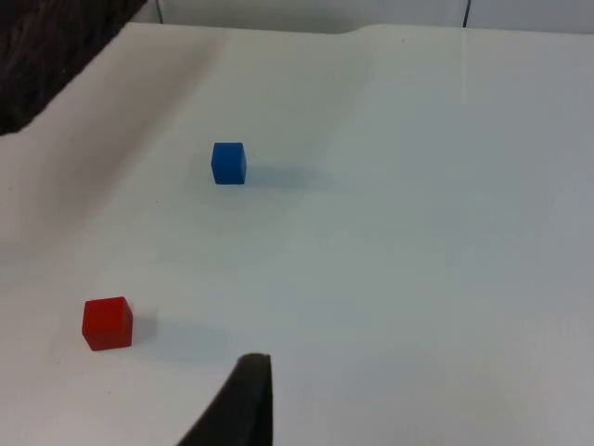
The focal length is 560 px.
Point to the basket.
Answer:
(46, 56)

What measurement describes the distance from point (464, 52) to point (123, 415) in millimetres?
553

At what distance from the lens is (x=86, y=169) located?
566mm

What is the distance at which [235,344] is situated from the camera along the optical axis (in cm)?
43.6

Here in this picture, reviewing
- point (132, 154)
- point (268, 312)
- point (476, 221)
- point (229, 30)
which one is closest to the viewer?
point (268, 312)

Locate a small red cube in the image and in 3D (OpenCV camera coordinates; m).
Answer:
[107, 321], at (-0.140, 0.061, 0.421)

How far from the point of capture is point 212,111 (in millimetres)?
621

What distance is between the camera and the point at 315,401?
15.93 inches

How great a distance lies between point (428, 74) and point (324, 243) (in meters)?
0.281

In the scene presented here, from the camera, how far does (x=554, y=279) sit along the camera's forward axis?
0.469m

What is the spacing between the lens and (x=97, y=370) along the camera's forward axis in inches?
16.75

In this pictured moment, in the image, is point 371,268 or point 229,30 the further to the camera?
point 229,30

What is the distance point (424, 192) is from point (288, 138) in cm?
15.3

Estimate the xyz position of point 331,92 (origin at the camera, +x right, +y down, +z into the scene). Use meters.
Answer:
(0.040, -0.166, 0.640)

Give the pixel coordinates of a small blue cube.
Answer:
(227,163)

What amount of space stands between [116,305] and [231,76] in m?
0.341

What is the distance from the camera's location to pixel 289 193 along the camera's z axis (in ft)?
1.768

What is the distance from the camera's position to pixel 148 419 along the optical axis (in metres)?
0.400

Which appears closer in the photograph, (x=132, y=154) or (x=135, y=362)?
(x=135, y=362)

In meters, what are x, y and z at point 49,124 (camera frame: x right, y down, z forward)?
(-0.264, -0.123, 0.612)
